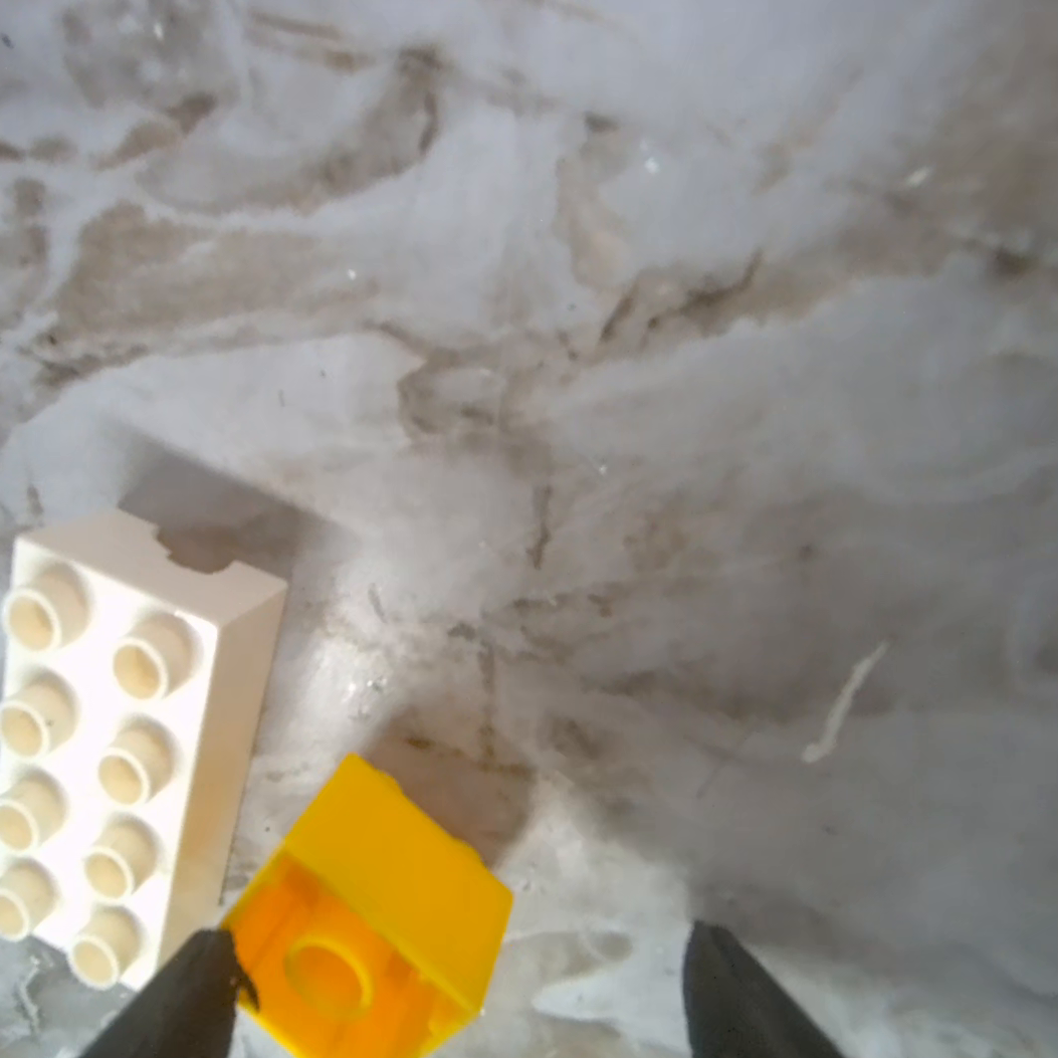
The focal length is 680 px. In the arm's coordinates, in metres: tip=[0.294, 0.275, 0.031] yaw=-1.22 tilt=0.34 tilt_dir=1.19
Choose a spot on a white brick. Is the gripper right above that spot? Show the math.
White brick: at (119, 751)
Going straight down, the gripper lands at: (468, 964)
Error right in the picture ≈ -0.046 m
Error up in the picture ≈ 0.029 m
Picture right, in the arm's axes = (cos(yaw), sin(yaw)) = (cos(-1.22), sin(-1.22)) = (0.344, -0.939)
Picture up, in the arm's axes = (-sin(yaw), cos(yaw)) = (0.939, 0.344)
Move = error right × picture right + error up × picture up = -0.046 × (0.344, -0.939) + 0.029 × (0.939, 0.344) = (0.011, 0.053) m
Target = tip + move = (0.294, 0.275) + (0.011, 0.053) = (0.305, 0.328) m
Distance to move = √(0.011² + 0.053²) = 0.054 m
Lined up (within 0.02 m)? 0.054 ≥ 0.02, so no
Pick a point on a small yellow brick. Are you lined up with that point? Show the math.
Small yellow brick: at (390, 886)
Going straight down, the gripper lands at: (468, 964)
Error right in the picture ≈ -0.011 m
Error up in the picture ≈ 0.011 m
Picture right, in the arm's axes = (cos(yaw), sin(yaw)) = (cos(-1.22), sin(-1.22)) = (0.344, -0.939)
Picture up, in the arm's axes = (-sin(yaw), cos(yaw)) = (0.939, 0.344)
Move = error right × picture right + error up × picture up = -0.011 × (0.344, -0.939) + 0.011 × (0.939, 0.344) = (0.007, 0.014) m
Target = tip + move = (0.294, 0.275) + (0.007, 0.014) = (0.301, 0.289) m
Distance to move = √(0.007² + 0.014²) = 0.016 m
Lined up (within 0.02 m)? 0.016 < 0.02, so yes
